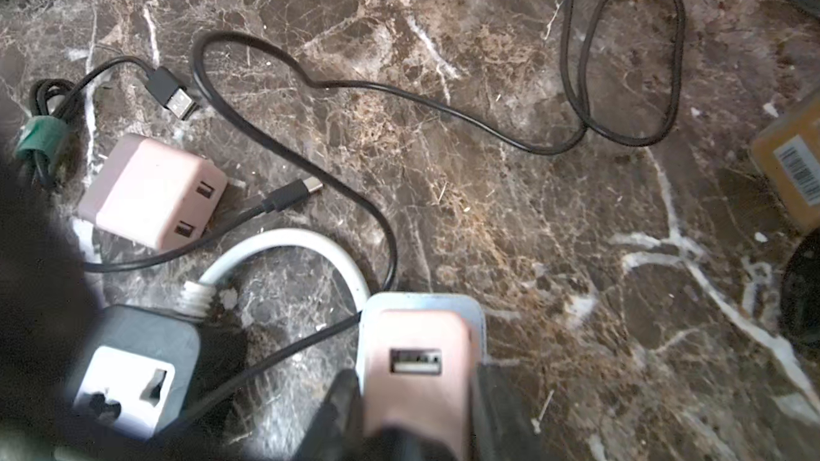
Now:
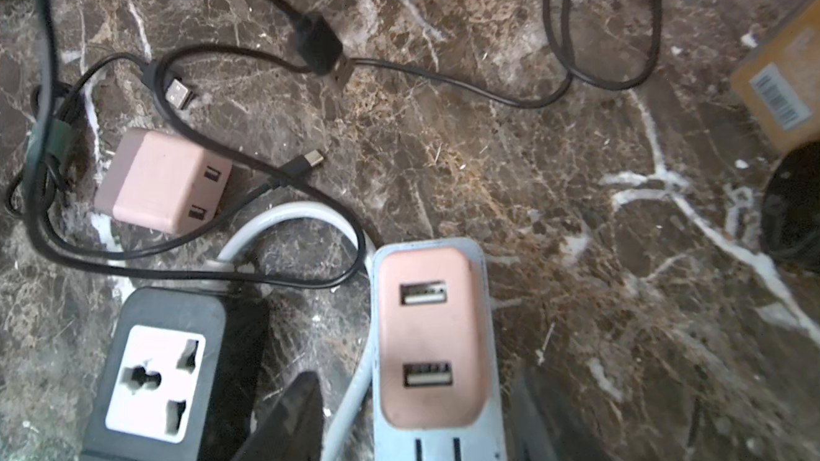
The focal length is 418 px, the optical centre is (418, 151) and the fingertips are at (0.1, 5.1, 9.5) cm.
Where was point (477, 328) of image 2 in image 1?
[471, 408]
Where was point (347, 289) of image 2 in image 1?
[333, 328]
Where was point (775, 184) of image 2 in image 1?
[797, 263]
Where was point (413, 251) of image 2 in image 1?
[409, 309]
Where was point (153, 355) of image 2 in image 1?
[115, 382]
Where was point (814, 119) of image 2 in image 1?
out of view
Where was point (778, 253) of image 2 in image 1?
[798, 338]
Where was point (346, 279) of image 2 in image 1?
[333, 318]
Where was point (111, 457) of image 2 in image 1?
out of view
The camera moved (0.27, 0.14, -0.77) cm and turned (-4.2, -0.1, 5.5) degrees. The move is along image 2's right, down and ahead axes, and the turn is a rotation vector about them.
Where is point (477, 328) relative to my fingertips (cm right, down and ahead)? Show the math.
Match in image 1: (471, 408)
Lens distortion: small, but non-square pixels can throw off triangulation
Depth ≈ 10.7 cm
Right of the camera ≈ 1.5 cm
Down from the camera ≈ 4.2 cm
From the fingertips = (right, down, depth) − fingertips = (1.5, 4.2, 10.7) − (0.1, 5.1, 9.5) = (1.4, -0.9, 1.2) cm
If I closed now, would that point be between the fingertips? maybe
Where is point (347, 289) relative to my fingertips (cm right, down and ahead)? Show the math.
Match in image 1: (333, 328)
Lens distortion: small, but non-square pixels can throw off triangulation
Depth ≈ 18.6 cm
Right of the camera ≈ -3.2 cm
Down from the camera ≈ 5.7 cm
From the fingertips = (right, down, depth) − fingertips = (-3.2, 5.7, 18.6) − (0.1, 5.1, 9.5) = (-3.3, 0.6, 9.1) cm
If I closed now, would that point be between the fingertips? no
